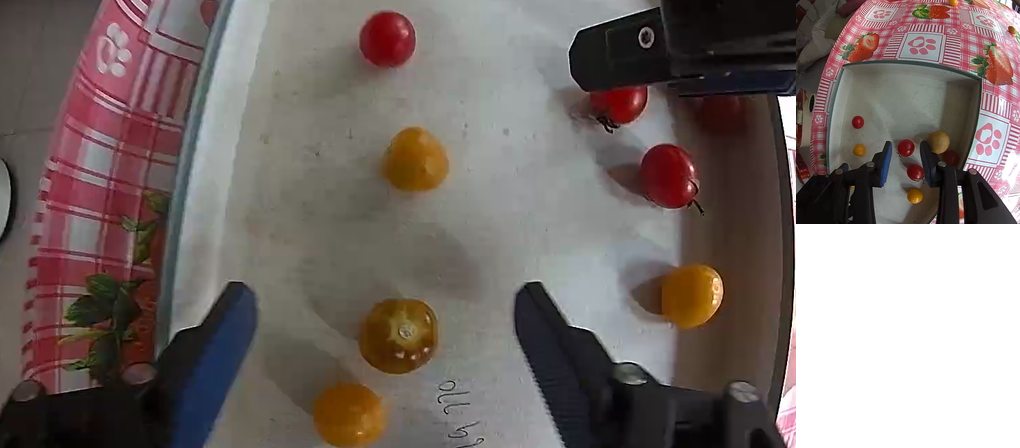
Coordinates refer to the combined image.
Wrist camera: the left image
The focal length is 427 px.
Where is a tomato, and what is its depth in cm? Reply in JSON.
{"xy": [398, 336], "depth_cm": 11.6}
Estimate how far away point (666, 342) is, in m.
0.125
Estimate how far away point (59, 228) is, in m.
0.105
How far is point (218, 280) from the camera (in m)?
0.139
